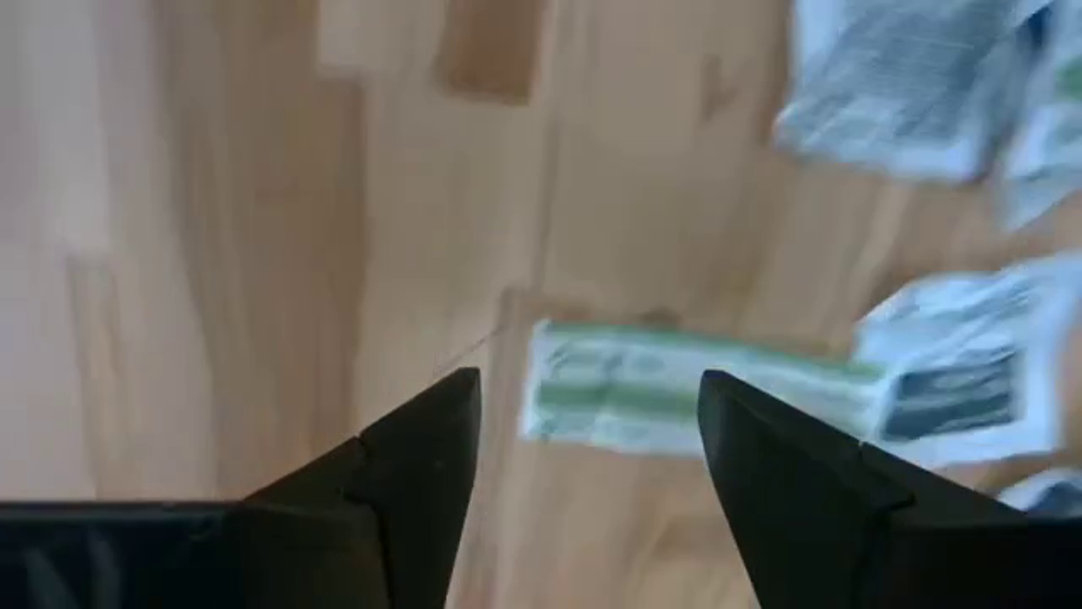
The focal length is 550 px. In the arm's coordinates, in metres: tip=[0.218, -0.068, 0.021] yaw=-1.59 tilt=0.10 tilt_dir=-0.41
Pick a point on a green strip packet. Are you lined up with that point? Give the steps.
Green strip packet: at (678, 393)
Spot straight below the gripper: (583, 363)
Gap right in the image ≈ 0.023 m
Gap up in the image ≈ -0.008 m
Image right, in the arm's axes = (cos(yaw), sin(yaw)) = (cos(-1.59), sin(-1.59)) = (-0.019, -1.000)
Image up, in the arm's axes = (-sin(yaw), cos(yaw)) = (1.000, -0.019)
Move = gap right × image right + gap up × image up = 0.023 × (-0.019, -1.000) + (-0.008) × (1.000, -0.019) = (-0.008, -0.023) m
New position = tip + move = (0.218, -0.068) + (-0.008, -0.023) = (0.210, -0.091) m
Length of the move = √((-0.008)² + (-0.023)²) = 0.024 m
Lined up (within 0.02 m)? 0.024 ≥ 0.02, so no
